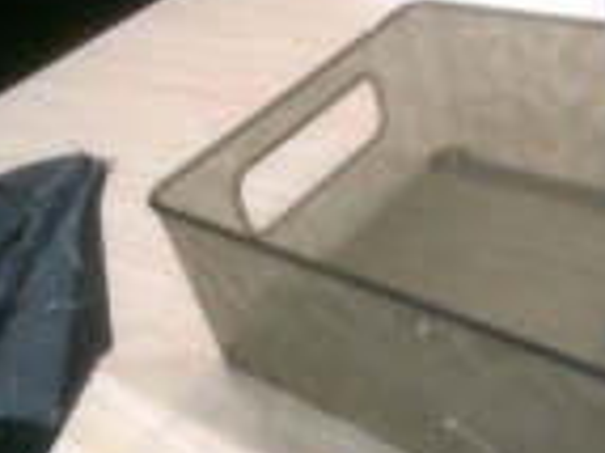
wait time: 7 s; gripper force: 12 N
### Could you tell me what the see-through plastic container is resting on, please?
The container is resting on a light wooden surface.

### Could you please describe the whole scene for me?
A see-through, smoky grey-brown plastic bin with a handle cutout sits on a pale wooden surface. A dark blue-grey object with a frayed-looking edge is at the left, and the top left corner of the view is dark. The picture is rather blurry.

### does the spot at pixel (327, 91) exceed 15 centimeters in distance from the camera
yep

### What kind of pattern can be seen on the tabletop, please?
A faint wood grain

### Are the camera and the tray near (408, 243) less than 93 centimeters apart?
yep

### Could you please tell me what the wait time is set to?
The wait time is set to 7 s.

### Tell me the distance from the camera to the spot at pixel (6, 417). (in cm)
7.4 centimeters

